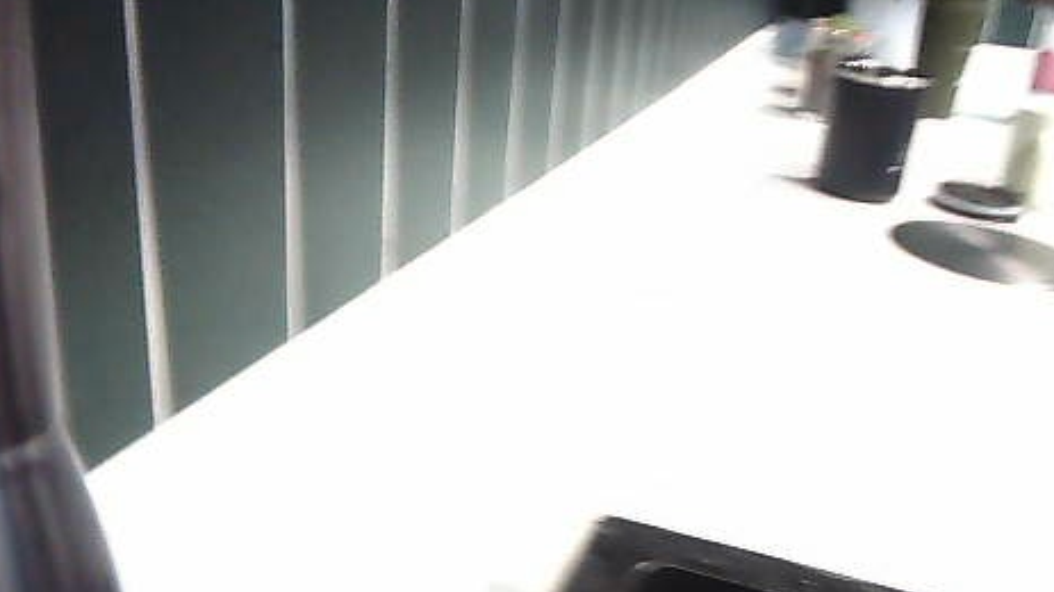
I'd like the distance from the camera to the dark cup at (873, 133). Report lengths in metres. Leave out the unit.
0.877
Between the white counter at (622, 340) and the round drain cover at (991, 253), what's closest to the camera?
white counter
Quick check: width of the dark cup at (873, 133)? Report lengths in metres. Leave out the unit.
0.073
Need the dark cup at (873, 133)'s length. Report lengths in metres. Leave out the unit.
0.117
